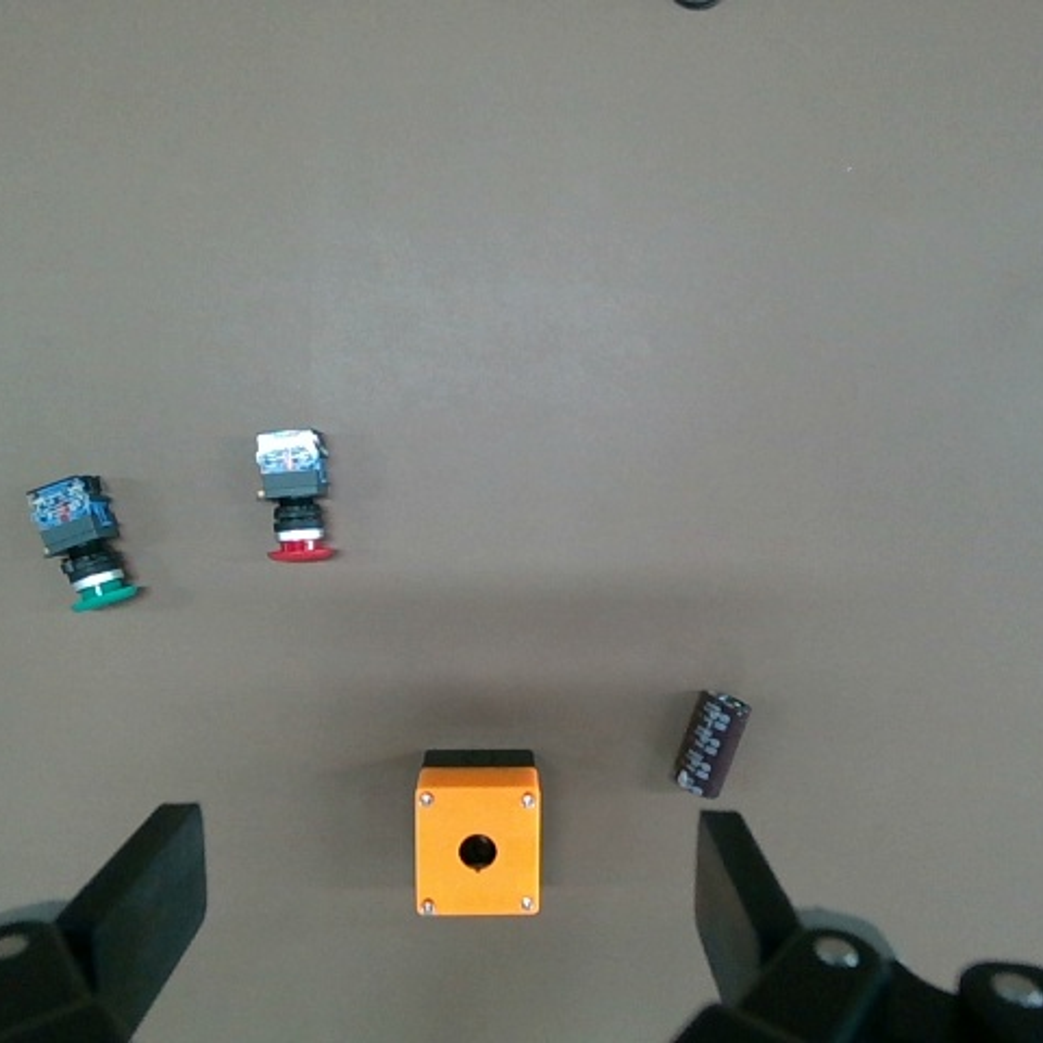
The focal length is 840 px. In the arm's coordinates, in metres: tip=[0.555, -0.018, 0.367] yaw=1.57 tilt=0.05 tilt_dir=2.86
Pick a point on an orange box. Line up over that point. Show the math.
Orange box: at (476, 802)
Where the gripper would land: (482, 581)
Gap right in the picture ≈ -0.005 m
Gap up in the picture ≈ -0.122 m
Picture right, in the arm's axes = (cos(yaw), sin(yaw)) = (cos(1.57), sin(1.57)) = (0.001, 1.000)
Picture up, in the arm's axes = (-sin(yaw), cos(yaw)) = (-1.000, 0.001)
Move = gap right × picture right + gap up × picture up = -0.005 × (0.001, 1.000) + (-0.122) × (-1.000, 0.001) = (0.122, -0.005) m
Goal = tip + move = (0.555, -0.018) + (0.122, -0.005) = (0.677, -0.023) m
Distance to move = √(0.122² + (-0.005)²) = 0.122 m
Lined up to begin with (within 0.02 m)? 0.122 ≥ 0.02, so no
